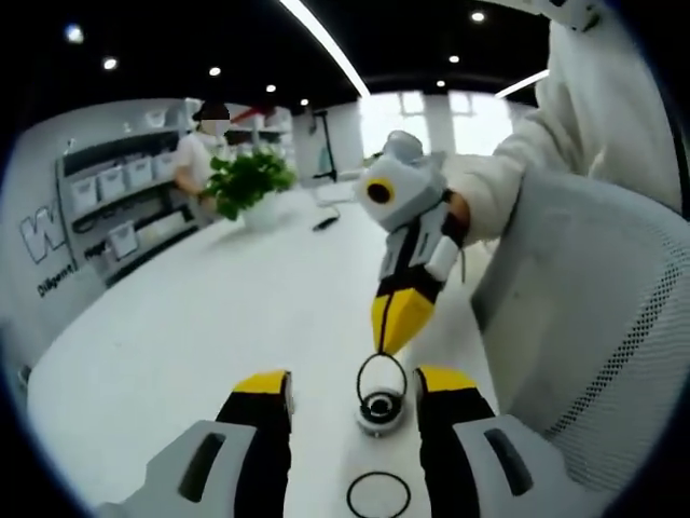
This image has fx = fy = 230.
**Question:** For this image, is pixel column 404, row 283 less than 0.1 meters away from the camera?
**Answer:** no

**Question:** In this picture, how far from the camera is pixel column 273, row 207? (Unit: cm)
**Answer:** 80 centimeters

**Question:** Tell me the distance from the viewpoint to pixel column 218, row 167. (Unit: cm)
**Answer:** 68 centimeters

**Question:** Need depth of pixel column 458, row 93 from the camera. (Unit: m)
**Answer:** 3.65 meters

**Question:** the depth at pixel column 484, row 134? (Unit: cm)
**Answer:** 389 centimeters

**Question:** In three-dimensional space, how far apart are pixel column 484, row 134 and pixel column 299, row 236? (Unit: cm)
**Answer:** 537 centimeters

